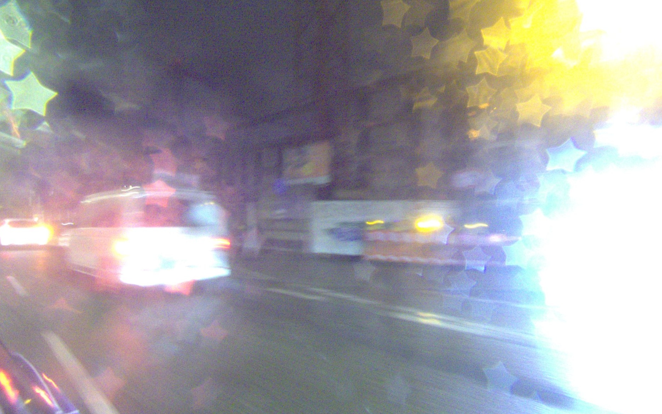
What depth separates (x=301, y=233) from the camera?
15750 mm

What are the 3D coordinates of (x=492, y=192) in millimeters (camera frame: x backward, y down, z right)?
(-11622, -461, 5241)

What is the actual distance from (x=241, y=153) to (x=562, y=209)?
24.6 meters

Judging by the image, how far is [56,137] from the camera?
31.0 meters

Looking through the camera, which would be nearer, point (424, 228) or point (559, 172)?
point (424, 228)

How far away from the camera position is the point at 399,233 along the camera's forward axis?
10.9 metres

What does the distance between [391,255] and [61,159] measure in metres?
40.9

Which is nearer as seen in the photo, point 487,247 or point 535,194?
point 487,247

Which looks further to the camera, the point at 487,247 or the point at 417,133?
the point at 417,133

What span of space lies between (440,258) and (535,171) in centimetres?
410

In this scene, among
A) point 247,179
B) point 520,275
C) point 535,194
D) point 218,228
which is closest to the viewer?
point 218,228

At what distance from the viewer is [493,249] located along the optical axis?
10.3m

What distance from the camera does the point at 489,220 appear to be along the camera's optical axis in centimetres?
1059

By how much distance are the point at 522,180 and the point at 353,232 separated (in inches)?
215

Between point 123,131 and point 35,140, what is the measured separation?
3195 cm

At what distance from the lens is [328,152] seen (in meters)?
16.9

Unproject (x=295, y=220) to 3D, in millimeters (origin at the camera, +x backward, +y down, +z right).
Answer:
(-15862, 571, -1593)

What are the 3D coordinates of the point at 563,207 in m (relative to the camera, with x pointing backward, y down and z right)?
(-13.10, 0.01, 8.45)

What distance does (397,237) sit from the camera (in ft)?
35.9

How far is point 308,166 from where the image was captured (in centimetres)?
1764

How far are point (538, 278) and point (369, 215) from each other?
16.3 feet

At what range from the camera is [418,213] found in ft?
35.8

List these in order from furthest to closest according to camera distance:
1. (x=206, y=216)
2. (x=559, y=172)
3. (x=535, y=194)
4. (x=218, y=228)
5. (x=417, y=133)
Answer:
(x=417, y=133) > (x=559, y=172) > (x=535, y=194) > (x=206, y=216) > (x=218, y=228)
